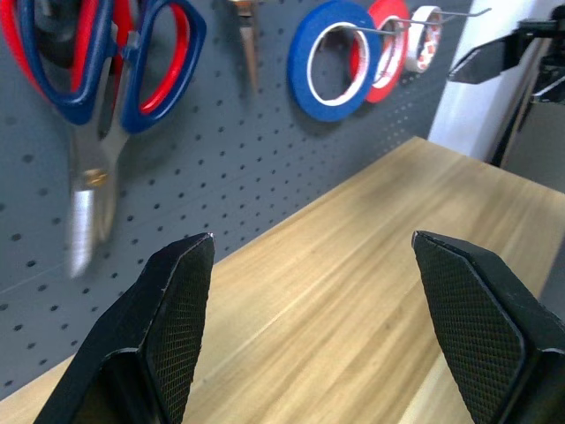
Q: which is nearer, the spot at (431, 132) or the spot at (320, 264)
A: spot at (320, 264)
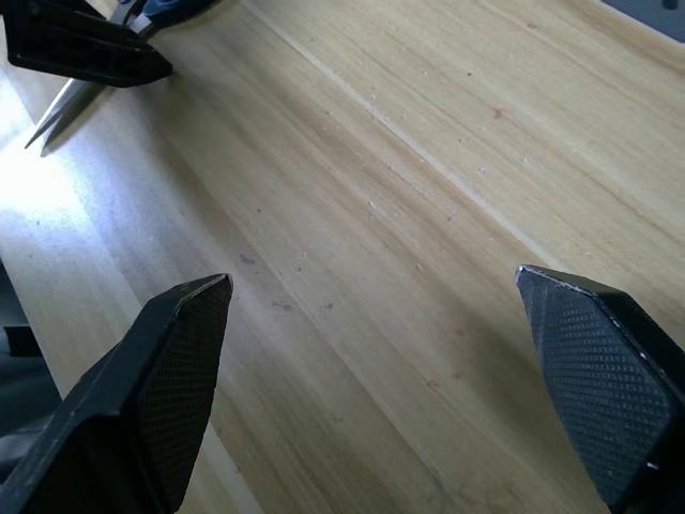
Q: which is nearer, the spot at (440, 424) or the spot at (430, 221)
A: spot at (440, 424)
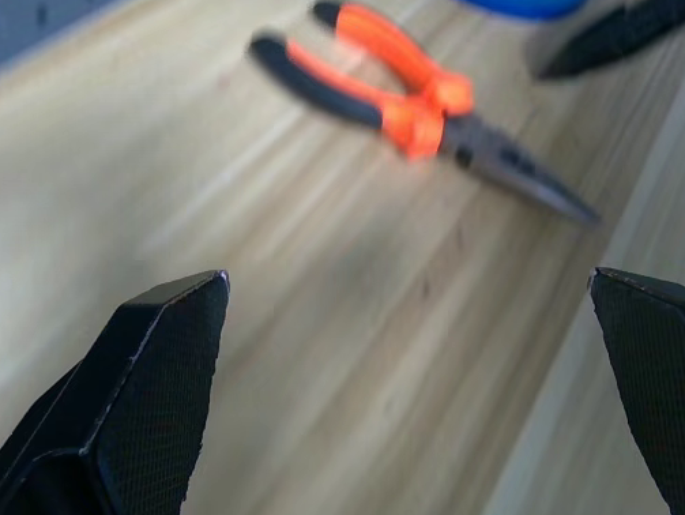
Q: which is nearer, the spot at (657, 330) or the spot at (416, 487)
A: spot at (657, 330)
